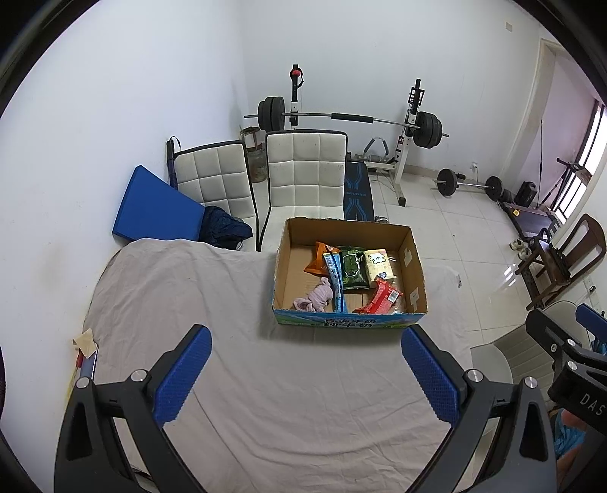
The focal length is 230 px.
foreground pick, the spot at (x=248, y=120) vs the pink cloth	The pink cloth
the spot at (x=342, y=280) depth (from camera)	0.57 meters
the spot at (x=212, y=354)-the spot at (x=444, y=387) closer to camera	The spot at (x=444, y=387)
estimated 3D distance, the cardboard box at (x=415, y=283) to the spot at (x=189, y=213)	0.95 meters
